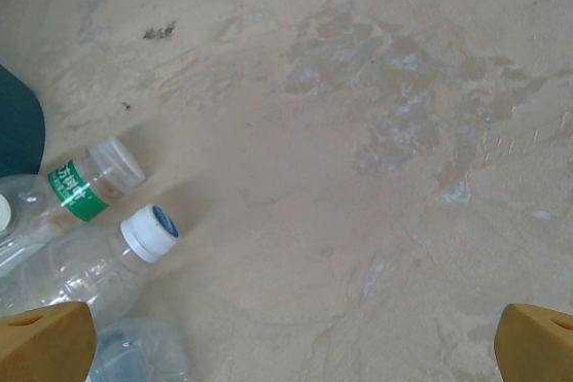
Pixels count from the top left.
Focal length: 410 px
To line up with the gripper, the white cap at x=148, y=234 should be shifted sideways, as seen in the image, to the right.
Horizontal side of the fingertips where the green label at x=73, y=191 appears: left
